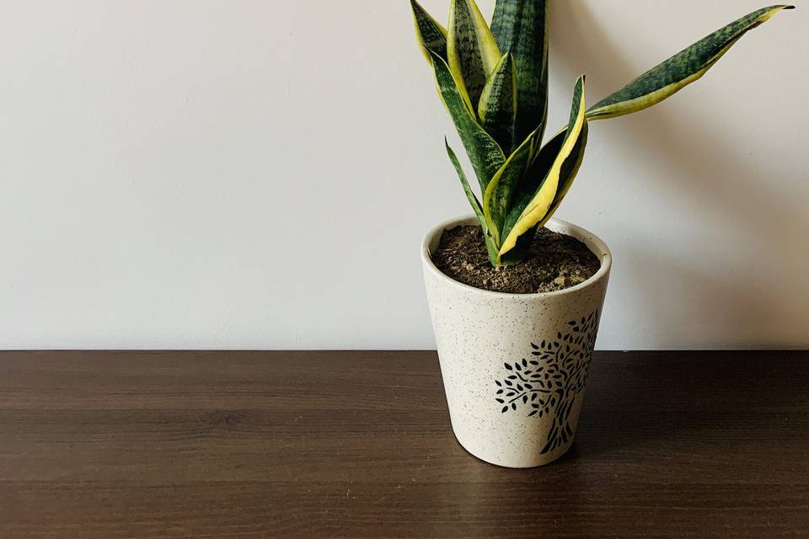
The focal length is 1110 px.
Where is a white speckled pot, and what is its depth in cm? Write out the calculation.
Pixel: (516, 358)
Edge pixels: (472, 216), (516, 467)
Apparent size = √((516 − 472)² + (467 − 216)²) = 255 px
True size ≈ 15.5 cm
Depth = focal length × true size / apparent size = 1110 × 15.5 / 255 = 67.5 cm
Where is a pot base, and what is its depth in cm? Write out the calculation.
Pixel: (521, 461)
Edge pixels: (458, 444), (563, 456)
Apparent size = √((563 − 458)² + (456 − 444)²) = 106 px
True size ≈ 6.7 cm
Depth = focal length × true size / apparent size = 1110 × 6.7 / 106 = 70.2 cm
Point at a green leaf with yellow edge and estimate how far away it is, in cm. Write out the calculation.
Pixel: (678, 69)
Edge pixels: (587, 118), (793, 7)
Apparent size = √((793 − 587)² + (118 − 7)²) = 234 px
True size ≈ 13.1 cm
Depth = focal length × true size / apparent size = 1110 × 13.1 / 234 = 62.1 cm
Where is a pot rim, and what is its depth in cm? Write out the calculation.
Pixel: (553, 226)
Edge pixels: (421, 254), (612, 259)
Apparent size = √((612 − 421)² + (259 − 254)²) = 191 px
True size ≈ 12.1 cm
Depth = focal length × true size / apparent size = 1110 × 12.1 / 191 = 70.3 cm
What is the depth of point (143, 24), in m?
0.732
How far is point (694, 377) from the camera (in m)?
0.789
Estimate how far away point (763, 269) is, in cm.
79.7
